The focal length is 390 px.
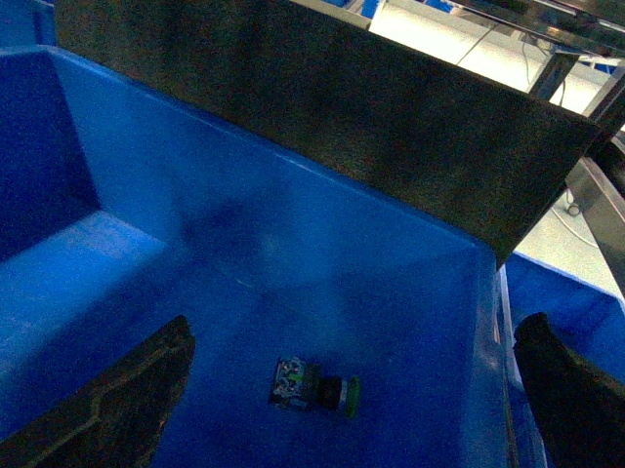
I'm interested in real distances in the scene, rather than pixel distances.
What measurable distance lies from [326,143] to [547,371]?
0.871 feet

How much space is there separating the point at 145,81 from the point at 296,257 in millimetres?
216

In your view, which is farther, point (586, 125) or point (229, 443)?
point (229, 443)

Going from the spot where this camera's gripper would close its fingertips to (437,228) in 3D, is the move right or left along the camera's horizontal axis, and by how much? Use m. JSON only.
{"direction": "right", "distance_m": 0.083}

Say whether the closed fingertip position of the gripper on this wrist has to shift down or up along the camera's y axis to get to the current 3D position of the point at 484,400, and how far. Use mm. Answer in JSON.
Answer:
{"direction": "down", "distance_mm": 56}

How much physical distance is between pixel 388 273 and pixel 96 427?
0.29 meters

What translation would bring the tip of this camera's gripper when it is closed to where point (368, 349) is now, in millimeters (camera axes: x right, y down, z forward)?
(40, 82, 282)

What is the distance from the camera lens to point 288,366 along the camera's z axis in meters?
0.34

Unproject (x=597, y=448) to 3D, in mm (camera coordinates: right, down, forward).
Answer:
(51, 38, 72)

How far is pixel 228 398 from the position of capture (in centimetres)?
33.3

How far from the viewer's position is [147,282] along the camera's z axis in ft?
1.31

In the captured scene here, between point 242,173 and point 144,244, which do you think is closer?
point 242,173

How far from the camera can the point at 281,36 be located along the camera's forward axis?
0.969ft

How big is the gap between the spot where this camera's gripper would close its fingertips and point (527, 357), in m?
0.04

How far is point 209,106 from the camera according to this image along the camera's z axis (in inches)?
13.74

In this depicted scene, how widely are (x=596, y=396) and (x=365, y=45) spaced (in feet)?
0.87

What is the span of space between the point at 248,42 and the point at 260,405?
29.8 cm

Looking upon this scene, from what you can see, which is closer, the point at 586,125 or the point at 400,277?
the point at 586,125

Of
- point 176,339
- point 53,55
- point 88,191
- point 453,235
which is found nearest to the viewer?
point 176,339

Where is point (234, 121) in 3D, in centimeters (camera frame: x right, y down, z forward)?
(-7.4, -10.8, 34.6)

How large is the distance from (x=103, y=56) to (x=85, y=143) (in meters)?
0.09

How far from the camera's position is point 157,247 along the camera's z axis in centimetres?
43.7

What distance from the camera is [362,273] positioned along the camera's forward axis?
350mm

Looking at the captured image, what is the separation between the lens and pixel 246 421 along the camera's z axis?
0.32 metres

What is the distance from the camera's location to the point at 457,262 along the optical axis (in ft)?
1.01

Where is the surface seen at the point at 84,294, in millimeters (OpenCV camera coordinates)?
(-223, 50, 374)

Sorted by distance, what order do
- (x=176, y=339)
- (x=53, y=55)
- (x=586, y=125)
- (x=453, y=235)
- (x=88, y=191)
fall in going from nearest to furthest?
1. (x=176, y=339)
2. (x=586, y=125)
3. (x=453, y=235)
4. (x=53, y=55)
5. (x=88, y=191)
